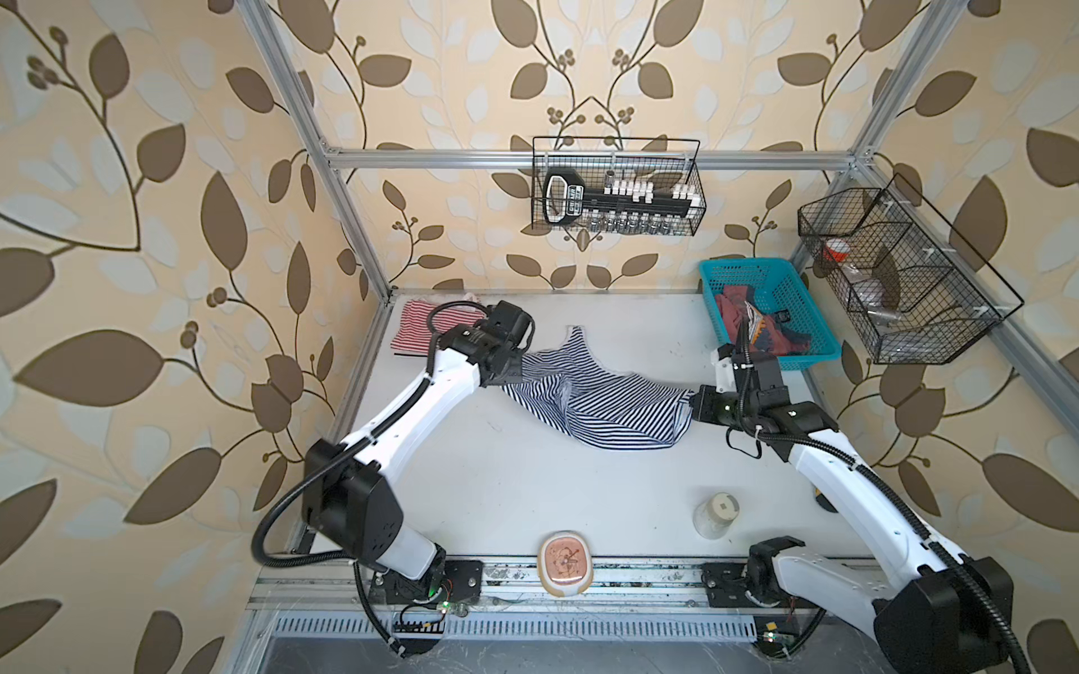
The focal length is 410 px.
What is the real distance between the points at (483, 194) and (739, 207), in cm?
64.4
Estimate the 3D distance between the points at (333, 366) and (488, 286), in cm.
47.4
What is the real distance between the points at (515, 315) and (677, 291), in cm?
78.7
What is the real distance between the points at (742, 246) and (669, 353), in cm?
36.2
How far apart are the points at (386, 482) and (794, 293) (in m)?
1.10
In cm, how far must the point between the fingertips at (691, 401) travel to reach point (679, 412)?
3.5
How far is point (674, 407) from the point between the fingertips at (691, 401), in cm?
3.8
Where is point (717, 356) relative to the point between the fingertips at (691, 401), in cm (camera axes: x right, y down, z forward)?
2.7, -9.3, -6.5
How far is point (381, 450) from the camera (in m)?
0.44
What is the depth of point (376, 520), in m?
0.43
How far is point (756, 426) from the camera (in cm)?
59.4
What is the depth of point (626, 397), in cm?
95.5
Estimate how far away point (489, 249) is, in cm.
114.9
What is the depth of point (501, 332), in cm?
63.6
